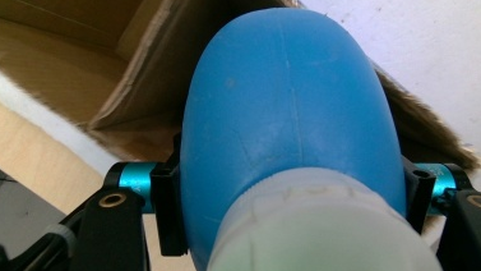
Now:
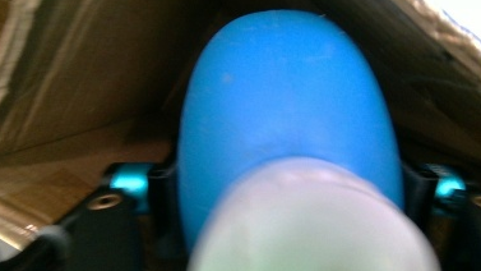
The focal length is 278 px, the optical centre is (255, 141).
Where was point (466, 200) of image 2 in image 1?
on the gripper
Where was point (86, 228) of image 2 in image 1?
on the gripper
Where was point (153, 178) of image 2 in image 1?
on the gripper
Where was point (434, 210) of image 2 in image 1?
on the gripper
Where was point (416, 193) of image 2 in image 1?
on the gripper
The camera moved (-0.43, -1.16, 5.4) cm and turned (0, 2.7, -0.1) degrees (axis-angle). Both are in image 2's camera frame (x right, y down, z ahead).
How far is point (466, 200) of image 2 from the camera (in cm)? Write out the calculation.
In image 1: it moves with the camera, so can't triangulate
Estimated depth ≈ 7.3 cm
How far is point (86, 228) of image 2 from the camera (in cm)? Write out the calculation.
In image 1: it moves with the camera, so can't triangulate
Estimated depth ≈ 6.4 cm
